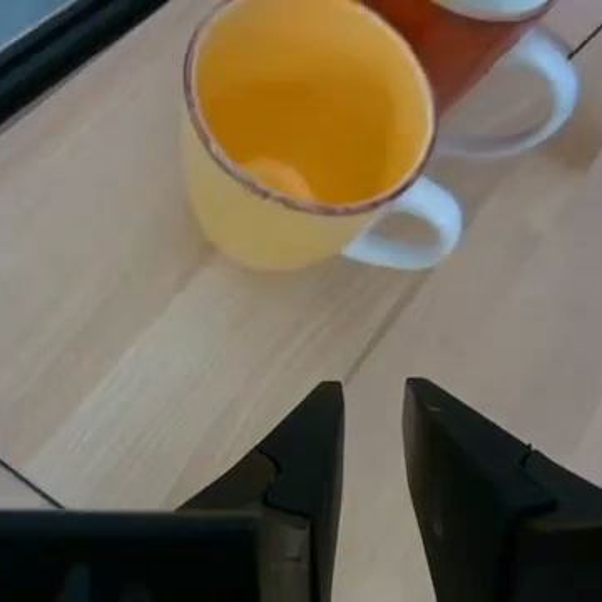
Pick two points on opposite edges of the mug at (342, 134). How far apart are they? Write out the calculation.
True span ≈ 8.3 cm
Edge pixels: (183, 134), (433, 134)
Span in the image = 433 − 183 = 250 px
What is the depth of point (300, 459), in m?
0.069
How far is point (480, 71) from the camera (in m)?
0.224
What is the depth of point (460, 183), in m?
0.315
